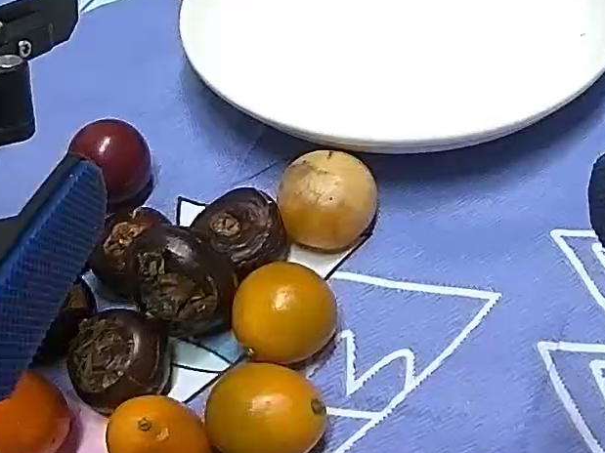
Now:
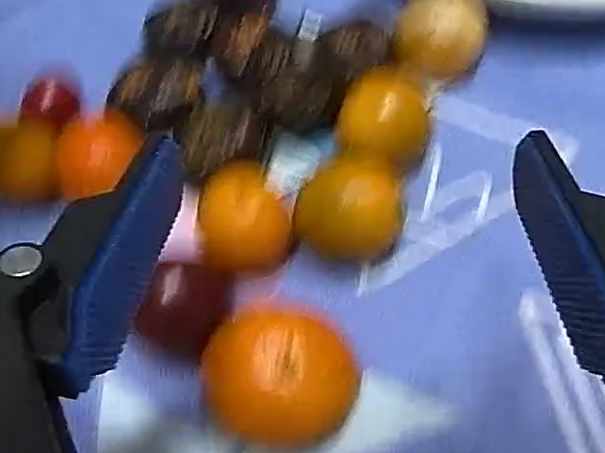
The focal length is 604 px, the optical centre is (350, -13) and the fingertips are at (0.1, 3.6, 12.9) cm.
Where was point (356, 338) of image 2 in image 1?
out of view
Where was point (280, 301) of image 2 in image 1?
out of view
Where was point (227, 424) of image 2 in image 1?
out of view
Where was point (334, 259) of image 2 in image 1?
out of view
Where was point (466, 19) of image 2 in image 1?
[351, 178]
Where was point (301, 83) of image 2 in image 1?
[186, 282]
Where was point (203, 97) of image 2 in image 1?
[90, 302]
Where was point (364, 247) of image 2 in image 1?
[289, 450]
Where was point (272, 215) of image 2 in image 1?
[183, 427]
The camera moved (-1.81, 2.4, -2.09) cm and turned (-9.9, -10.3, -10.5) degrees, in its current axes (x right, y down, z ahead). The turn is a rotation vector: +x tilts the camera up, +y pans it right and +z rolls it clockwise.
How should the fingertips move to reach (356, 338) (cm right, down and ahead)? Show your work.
Match in image 1: out of view, so can't triangulate
Depth by eye ≈ 17.8 cm
Right of the camera ≈ 0.2 cm
Down from the camera ≈ 11.8 cm
From the fingertips = (right, down, depth) - fingertips = (0.2, 11.8, 17.8) - (0.1, 3.6, 12.9) = (0.1, 8.2, 4.9) cm
Would closing now pinch that exact spot? no
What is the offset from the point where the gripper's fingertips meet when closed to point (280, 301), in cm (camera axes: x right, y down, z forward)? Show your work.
Match in image 1: out of view, so can't triangulate
Depth by eye ≈ 19.1 cm
Right of the camera ≈ -2.5 cm
Down from the camera ≈ 11.1 cm
From the fingertips = (right, down, depth) - fingertips = (-2.5, 11.1, 19.1) - (0.1, 3.6, 12.9) = (-2.6, 7.5, 6.2) cm
Would closing now pinch that exact spot? no
